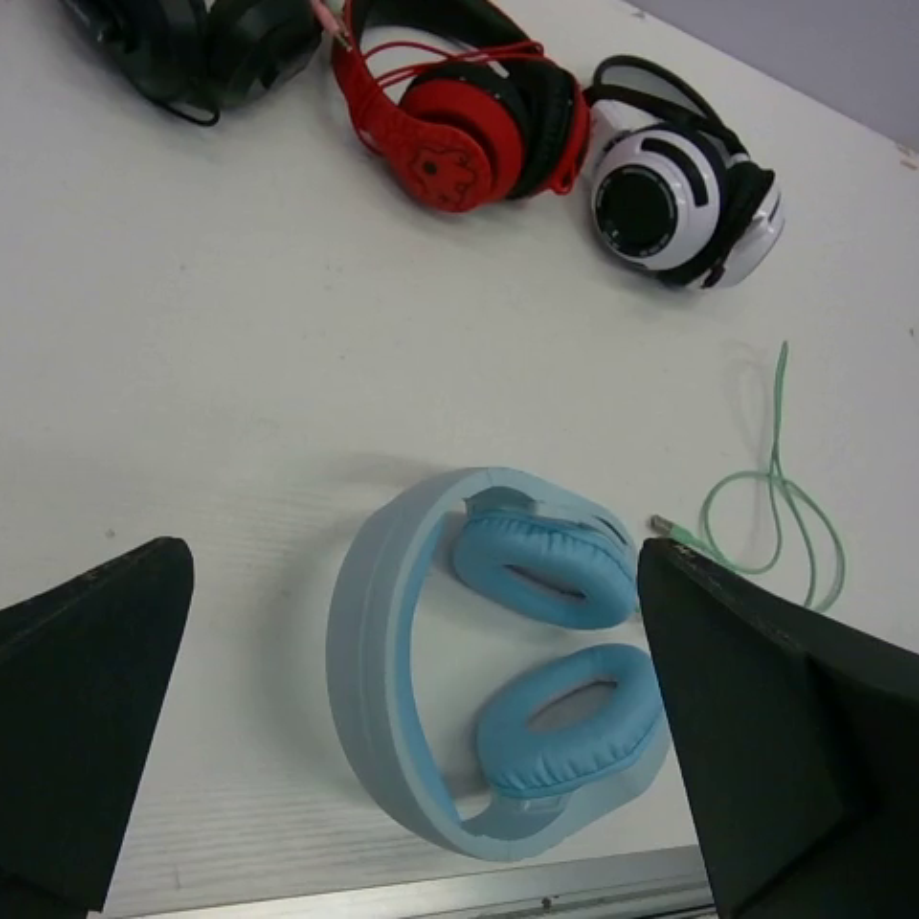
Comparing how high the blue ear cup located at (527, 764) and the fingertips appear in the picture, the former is lower.
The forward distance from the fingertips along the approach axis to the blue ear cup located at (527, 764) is 0.036 meters.
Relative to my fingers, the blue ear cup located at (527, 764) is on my right.
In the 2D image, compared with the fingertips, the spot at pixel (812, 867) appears lower.
